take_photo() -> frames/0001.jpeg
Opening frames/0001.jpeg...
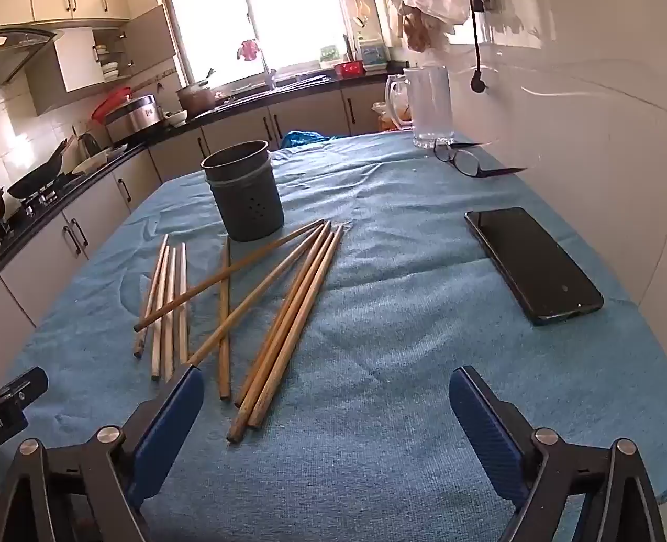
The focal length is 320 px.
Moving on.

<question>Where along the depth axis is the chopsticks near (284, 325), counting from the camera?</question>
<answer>0.243 m</answer>
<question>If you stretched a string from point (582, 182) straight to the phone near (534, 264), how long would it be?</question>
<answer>0.298 m</answer>
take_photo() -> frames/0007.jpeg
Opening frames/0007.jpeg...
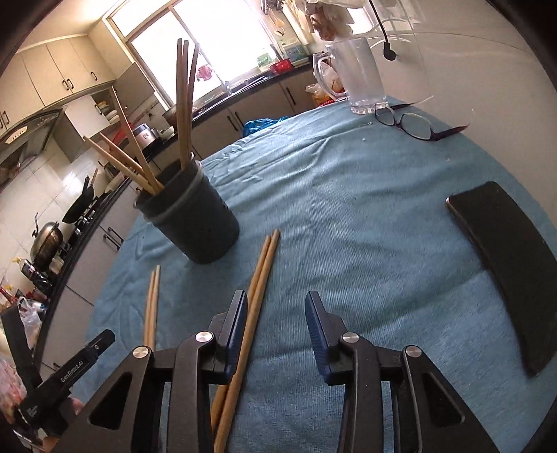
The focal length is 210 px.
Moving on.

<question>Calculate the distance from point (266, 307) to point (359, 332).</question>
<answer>0.075 m</answer>
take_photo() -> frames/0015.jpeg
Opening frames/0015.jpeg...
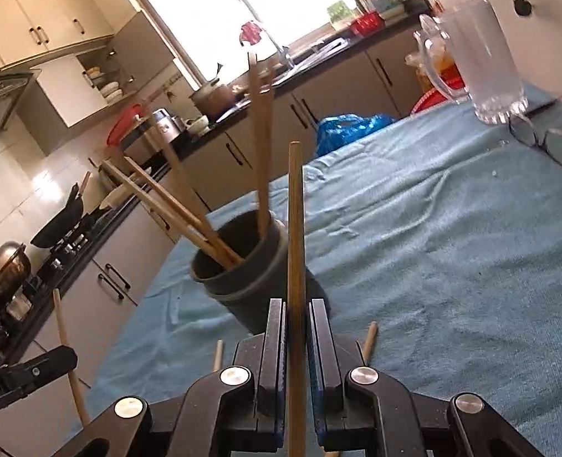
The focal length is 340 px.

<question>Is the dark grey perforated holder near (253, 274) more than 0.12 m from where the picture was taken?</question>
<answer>yes</answer>
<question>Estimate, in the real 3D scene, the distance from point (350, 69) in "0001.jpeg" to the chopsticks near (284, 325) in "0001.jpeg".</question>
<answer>1.567 m</answer>
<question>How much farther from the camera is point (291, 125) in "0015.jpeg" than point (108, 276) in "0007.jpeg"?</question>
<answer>1.115 m</answer>
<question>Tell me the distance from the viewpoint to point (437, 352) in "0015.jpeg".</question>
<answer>0.199 m</answer>
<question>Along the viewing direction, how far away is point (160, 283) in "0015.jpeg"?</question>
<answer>0.567 m</answer>
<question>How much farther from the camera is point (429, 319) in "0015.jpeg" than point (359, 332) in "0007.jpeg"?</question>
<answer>0.105 m</answer>
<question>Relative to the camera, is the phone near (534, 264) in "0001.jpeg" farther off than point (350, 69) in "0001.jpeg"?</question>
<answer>no</answer>
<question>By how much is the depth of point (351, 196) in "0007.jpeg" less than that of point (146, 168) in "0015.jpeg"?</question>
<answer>1.492 m</answer>
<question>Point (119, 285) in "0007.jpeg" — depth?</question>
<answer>0.309 m</answer>
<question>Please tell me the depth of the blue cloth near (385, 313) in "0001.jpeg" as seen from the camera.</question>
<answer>0.242 m</answer>
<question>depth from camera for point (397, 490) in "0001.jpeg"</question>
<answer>0.135 m</answer>
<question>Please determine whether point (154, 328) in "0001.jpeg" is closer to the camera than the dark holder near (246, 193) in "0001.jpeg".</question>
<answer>yes</answer>
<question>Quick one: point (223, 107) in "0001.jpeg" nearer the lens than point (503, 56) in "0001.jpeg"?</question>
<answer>no</answer>
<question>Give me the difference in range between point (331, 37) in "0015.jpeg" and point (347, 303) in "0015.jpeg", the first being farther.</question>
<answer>1.350 m</answer>
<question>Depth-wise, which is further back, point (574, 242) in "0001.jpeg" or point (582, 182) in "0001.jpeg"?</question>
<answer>point (582, 182) in "0001.jpeg"</answer>
